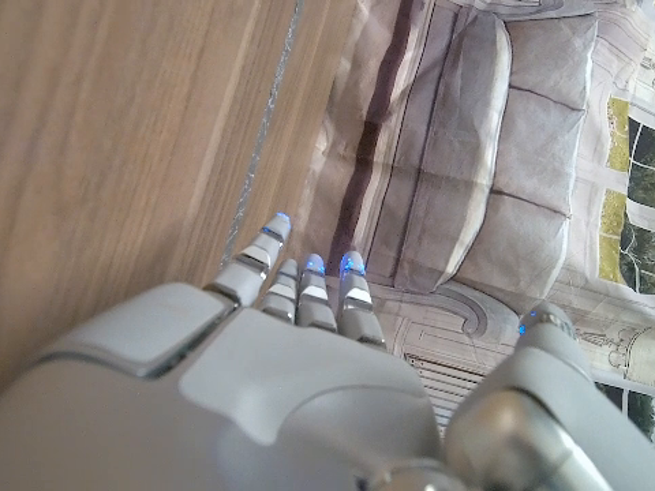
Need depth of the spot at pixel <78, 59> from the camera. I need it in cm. ~11 centimeters
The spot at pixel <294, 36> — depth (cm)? ~32 centimeters
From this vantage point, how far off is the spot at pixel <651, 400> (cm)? ~50 centimeters
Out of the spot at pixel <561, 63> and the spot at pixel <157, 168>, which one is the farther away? the spot at pixel <561, 63>
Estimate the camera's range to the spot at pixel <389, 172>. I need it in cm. ~53 centimeters
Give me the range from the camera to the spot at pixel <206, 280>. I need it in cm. ~26 centimeters
